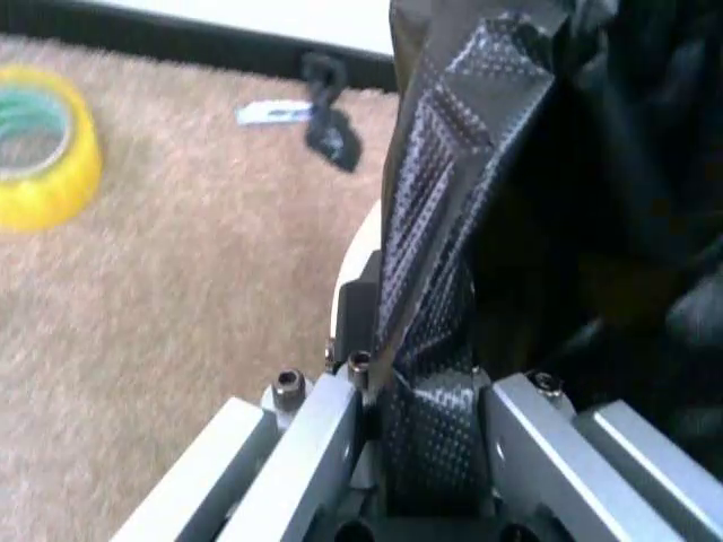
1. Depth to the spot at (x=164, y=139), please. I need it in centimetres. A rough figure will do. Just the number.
44
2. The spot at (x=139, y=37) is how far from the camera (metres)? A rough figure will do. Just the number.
0.45
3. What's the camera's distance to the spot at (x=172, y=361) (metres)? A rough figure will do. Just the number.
0.36
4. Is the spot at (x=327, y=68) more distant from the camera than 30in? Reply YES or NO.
NO.
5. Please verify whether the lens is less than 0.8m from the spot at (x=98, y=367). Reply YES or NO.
YES.
